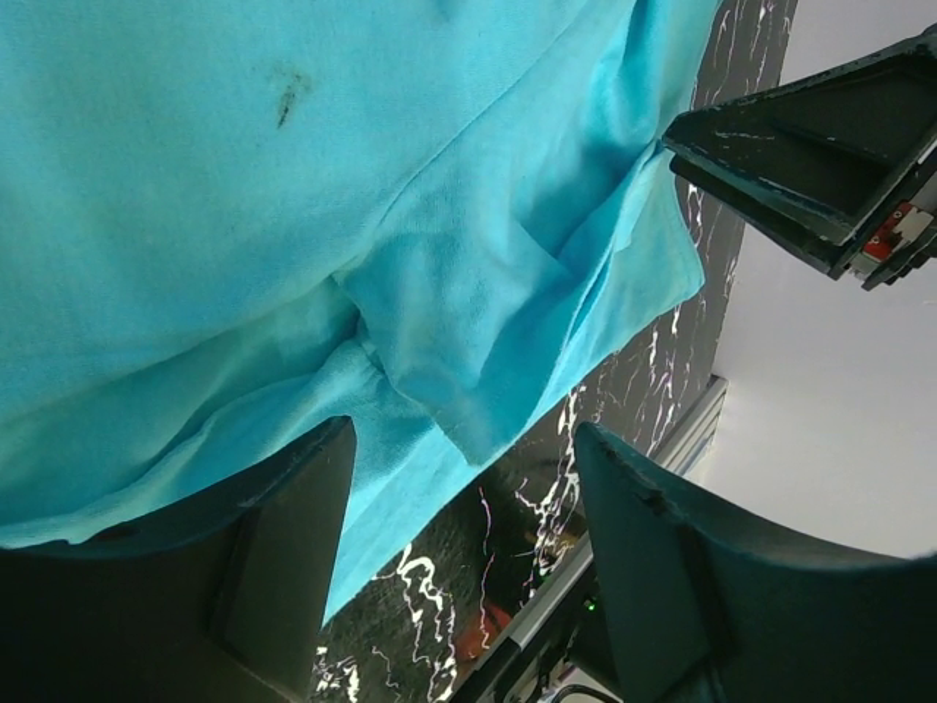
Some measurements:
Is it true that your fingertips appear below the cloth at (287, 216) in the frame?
Yes.
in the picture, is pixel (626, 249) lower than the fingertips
No.
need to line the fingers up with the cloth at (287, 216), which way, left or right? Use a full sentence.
For alignment with the cloth at (287, 216), the direction of travel is left.
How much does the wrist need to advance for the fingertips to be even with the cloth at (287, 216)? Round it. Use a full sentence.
The approach-axis offset between the TCP and the cloth at (287, 216) is 2 centimeters.
